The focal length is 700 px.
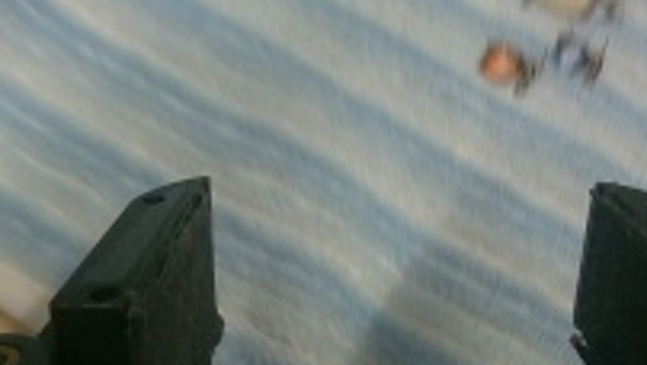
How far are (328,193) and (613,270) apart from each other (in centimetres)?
5.9

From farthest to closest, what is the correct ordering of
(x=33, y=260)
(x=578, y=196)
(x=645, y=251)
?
1. (x=578, y=196)
2. (x=33, y=260)
3. (x=645, y=251)

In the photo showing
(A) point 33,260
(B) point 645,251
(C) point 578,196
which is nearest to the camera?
(B) point 645,251

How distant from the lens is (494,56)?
0.155 metres

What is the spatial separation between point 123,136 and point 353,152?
45mm

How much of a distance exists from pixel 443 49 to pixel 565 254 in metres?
0.051

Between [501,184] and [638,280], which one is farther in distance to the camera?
[501,184]

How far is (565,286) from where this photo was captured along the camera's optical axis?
13.5 centimetres

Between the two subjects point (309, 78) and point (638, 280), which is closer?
point (638, 280)

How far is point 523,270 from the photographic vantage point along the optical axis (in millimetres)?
134

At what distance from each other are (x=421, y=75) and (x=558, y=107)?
0.031m

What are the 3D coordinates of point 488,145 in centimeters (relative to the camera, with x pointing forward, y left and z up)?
(14.5, -3.4, 0.8)

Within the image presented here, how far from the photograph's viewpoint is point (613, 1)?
16.6 cm

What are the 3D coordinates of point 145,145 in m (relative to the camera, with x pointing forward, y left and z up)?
(0.135, 0.034, 0.007)

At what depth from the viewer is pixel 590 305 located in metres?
0.096

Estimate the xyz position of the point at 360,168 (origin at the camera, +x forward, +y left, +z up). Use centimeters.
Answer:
(13.8, -0.7, 0.3)

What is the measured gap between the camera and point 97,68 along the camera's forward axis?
0.460 feet

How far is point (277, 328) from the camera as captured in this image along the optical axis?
123 millimetres

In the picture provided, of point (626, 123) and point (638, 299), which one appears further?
point (626, 123)

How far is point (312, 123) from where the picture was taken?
0.141 meters

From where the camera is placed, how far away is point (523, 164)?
14.4 centimetres

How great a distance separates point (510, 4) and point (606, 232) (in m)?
0.084

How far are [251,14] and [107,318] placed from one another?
95 mm
